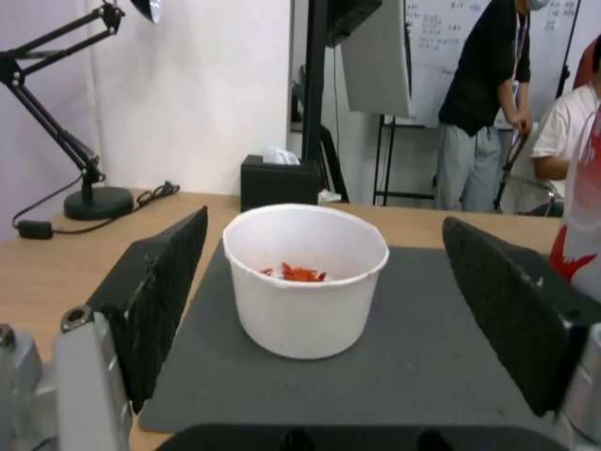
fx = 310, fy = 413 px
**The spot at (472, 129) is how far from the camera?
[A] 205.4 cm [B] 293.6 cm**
A

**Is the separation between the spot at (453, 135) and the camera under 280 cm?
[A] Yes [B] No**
A

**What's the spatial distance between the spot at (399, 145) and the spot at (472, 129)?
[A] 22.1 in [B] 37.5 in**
B

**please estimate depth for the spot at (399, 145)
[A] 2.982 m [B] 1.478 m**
A

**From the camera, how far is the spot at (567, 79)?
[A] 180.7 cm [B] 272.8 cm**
B

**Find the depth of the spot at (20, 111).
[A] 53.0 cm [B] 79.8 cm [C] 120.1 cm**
B

